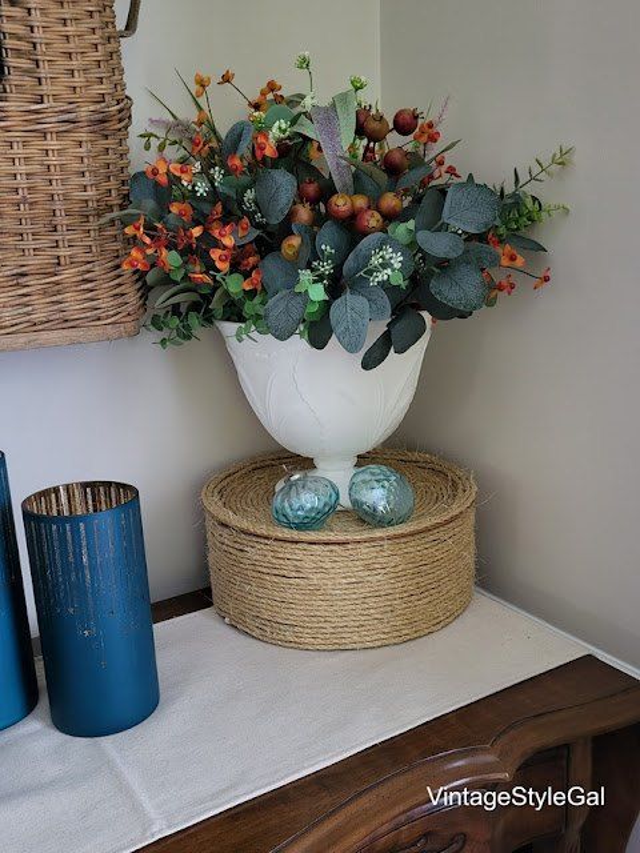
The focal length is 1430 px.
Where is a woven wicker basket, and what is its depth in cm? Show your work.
Location: (342, 559)
Edge pixels: (211, 561), (472, 556)
Span in the image = √((472 − 211)² + (561 − 556)²) = 261 px
Physical span ≈ 28.2 cm
Distance = focal length × physical span / span in the image = 1430 × 28.2 / 261 = 154.5 cm
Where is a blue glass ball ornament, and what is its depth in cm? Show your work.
Location: (306, 503)
Edge pixels: (272, 513), (338, 489)
Span in the image = √((338 − 272)² + (513 − 489)²) = 70 px
Physical span ≈ 7.5 cm
Distance = focal length × physical span / span in the image = 1430 × 7.5 / 70 = 153.2 cm
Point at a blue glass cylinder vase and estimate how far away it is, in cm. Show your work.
Location: (92, 605)
Edge pixels: (79, 483), (106, 733)
Span in the image = √((106 − 79)² + (733 − 483)²) = 251 px
Physical span ≈ 24.5 cm
Distance = focal length × physical span / span in the image = 1430 × 24.5 / 251 = 139.6 cm
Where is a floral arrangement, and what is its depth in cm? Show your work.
Location: (320, 221)
Edge pixels: (128, 209), (544, 249)
Span in the image = √((544 − 128)² + (249 − 209)²) = 418 px
Physical span ≈ 42.9 cm
Distance = focal length × physical span / span in the image = 1430 × 42.9 / 418 = 146.8 cm
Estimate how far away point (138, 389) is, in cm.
168.3
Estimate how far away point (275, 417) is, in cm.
156.1
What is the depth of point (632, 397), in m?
1.508
